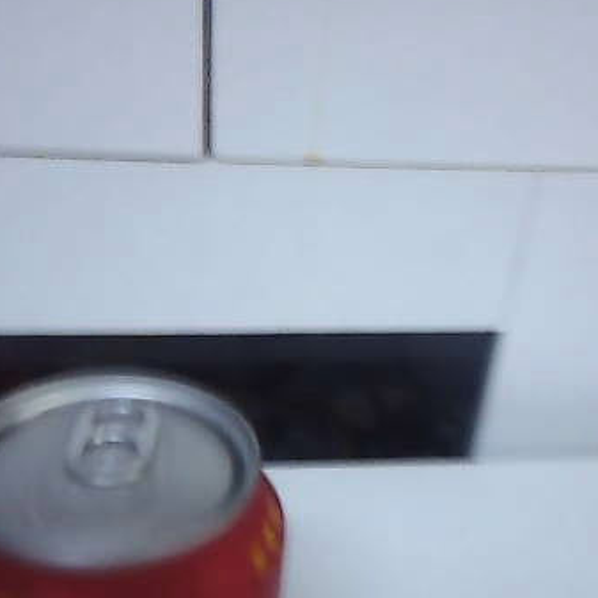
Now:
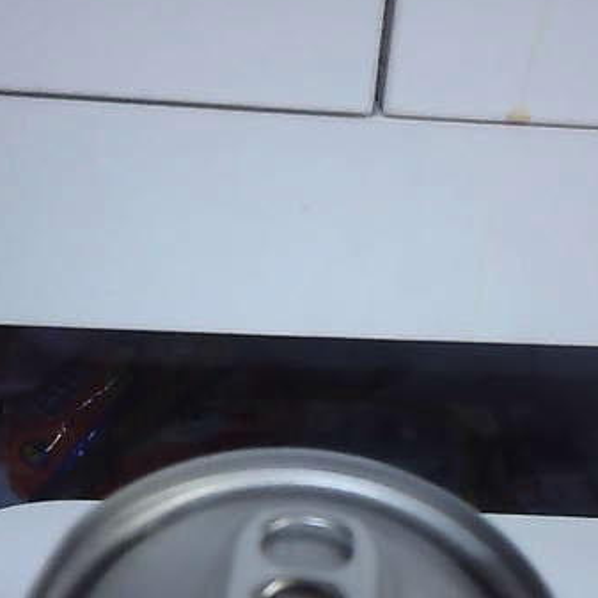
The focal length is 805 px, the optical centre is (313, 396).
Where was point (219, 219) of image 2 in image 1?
[91, 243]
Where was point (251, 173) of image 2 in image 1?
[114, 206]
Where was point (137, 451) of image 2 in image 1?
hidden
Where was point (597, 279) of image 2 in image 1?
[391, 279]
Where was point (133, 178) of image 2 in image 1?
[21, 213]
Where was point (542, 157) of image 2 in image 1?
[335, 188]
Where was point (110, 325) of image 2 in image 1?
[9, 331]
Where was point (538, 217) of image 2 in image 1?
[339, 233]
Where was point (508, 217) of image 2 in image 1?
[316, 234]
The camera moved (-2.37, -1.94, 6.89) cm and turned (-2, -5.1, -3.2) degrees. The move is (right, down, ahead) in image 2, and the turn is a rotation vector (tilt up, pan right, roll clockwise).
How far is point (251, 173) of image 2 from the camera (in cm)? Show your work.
In image 1: (114, 206)
Lens distortion: small
Without the rotation = (114, 206) rotated by (2, 5.1, 3.2) degrees = (199, 171)
Parallax in x = 199 − 251 = -52 px
Pixels from centre = 199 − 313 = -114 px
Depth = (focal length × move right − pixels from centre × move ahead) ÷ parallax = (805 × (-2.37) − (-114) × 6.89) ÷ (-52) = (-1907.85 − (-785.46)) ÷ (-52) = -1122.39 ÷ (-52) = 21.6 cm
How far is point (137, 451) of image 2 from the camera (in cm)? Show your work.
In image 1: hidden, so can't triangulate
Depth by eye ≈ 27.9 cm
